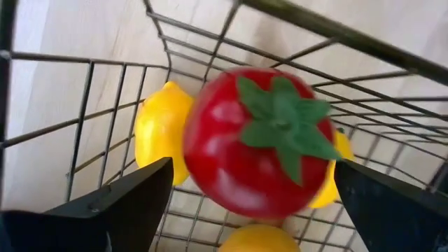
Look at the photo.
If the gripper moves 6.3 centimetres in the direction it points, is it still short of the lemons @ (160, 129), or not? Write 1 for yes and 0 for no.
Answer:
0
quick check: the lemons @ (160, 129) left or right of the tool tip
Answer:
left
